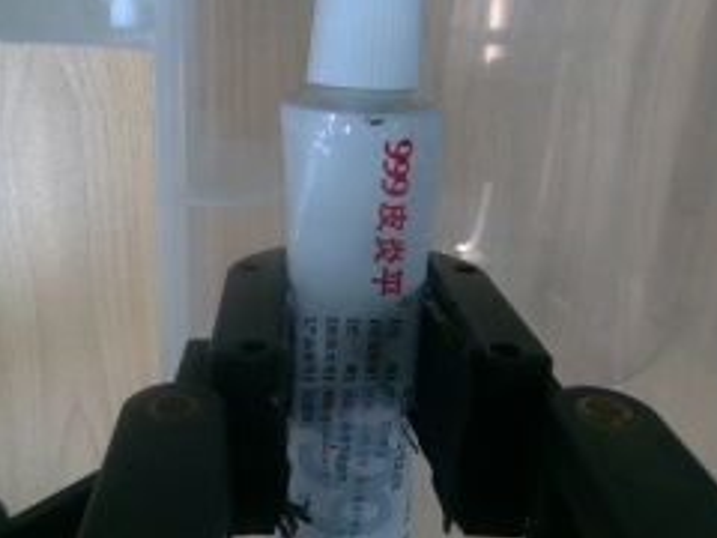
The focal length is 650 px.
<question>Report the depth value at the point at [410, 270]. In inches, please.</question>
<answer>3.4 inches</answer>
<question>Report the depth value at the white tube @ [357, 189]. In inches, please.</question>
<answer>3.2 inches</answer>
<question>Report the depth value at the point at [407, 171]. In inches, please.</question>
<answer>3.2 inches</answer>
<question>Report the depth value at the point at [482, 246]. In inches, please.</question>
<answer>9.4 inches</answer>
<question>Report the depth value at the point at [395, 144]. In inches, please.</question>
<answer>3.1 inches</answer>
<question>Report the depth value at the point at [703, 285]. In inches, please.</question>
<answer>10.3 inches</answer>
